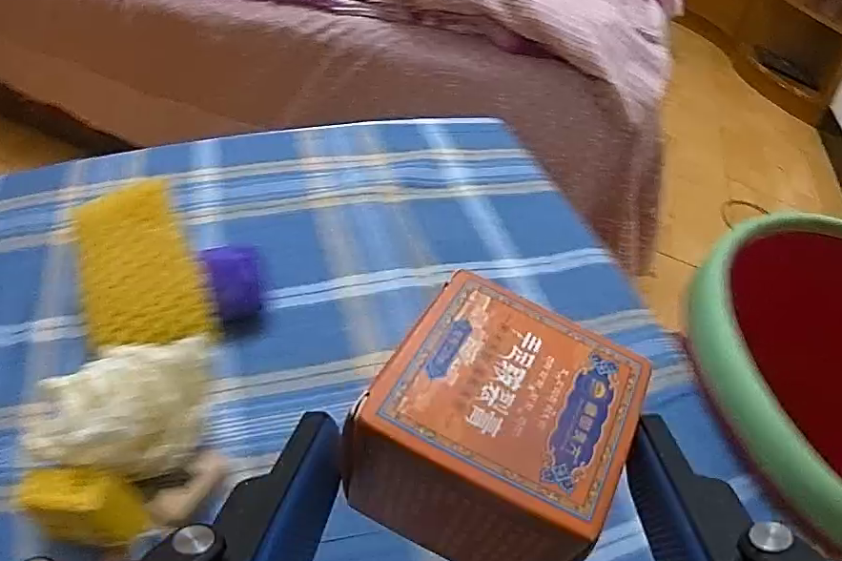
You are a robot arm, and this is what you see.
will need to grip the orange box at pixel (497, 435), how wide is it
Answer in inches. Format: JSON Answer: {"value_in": 1.9}
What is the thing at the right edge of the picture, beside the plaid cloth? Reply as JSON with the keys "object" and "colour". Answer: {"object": "round open container", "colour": "light green rim with a dark red inside"}
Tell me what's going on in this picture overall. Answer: A gripper with two dark fingers is holding a small orange box with Chinese writing over a surface covered in blue plaid cloth. A few small items, including a yellow textured block and a crumpled off-white wad, sit on the left, and a round green-rimmed container is on the right. Behind the cloth is what looks like a bed with a pink cover, on a wooden-looking floor.
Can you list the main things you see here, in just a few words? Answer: Small box, gripper, plaid cloth, sponge-like block, crumpled wad, round container, bed
